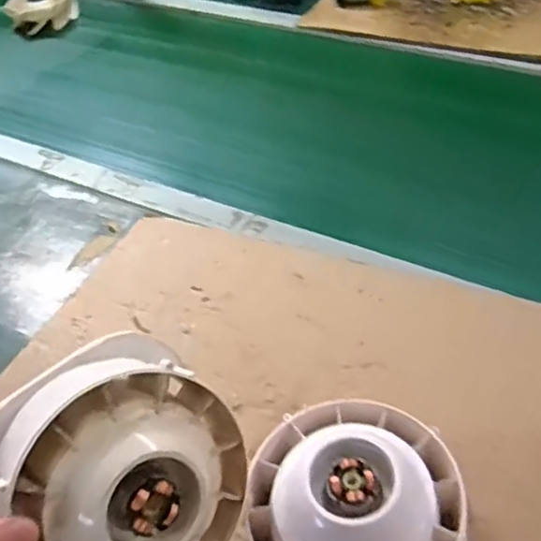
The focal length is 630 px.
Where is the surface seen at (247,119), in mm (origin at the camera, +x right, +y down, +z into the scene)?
(-34, -225, 941)

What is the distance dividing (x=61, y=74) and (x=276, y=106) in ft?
1.09

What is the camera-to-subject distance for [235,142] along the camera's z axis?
36.74 inches

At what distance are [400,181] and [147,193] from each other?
0.40 m

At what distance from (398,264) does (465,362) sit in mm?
119

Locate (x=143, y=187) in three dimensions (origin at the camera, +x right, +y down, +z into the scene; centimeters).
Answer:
(-13.9, -9.1, 70.4)

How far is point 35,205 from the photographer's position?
0.71m

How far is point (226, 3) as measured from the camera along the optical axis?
1.06m

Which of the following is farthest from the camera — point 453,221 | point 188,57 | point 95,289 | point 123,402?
point 188,57

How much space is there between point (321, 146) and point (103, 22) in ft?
1.45

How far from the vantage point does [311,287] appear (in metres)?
0.56

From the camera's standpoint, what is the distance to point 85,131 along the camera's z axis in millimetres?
914

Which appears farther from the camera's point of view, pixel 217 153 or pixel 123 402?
pixel 217 153

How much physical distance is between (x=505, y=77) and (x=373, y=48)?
0.629ft

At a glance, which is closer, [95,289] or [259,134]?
[95,289]

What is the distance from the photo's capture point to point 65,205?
0.71 metres

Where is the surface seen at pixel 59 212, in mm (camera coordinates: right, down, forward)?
(-228, -63, 699)

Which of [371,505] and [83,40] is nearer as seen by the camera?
[371,505]

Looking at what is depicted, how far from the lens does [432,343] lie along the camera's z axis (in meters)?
0.50

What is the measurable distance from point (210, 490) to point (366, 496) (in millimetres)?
87

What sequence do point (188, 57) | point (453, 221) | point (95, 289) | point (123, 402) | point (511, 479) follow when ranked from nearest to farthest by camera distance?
1. point (123, 402)
2. point (511, 479)
3. point (95, 289)
4. point (453, 221)
5. point (188, 57)

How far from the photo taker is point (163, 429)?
1.111 ft

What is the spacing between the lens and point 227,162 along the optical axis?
0.92 m
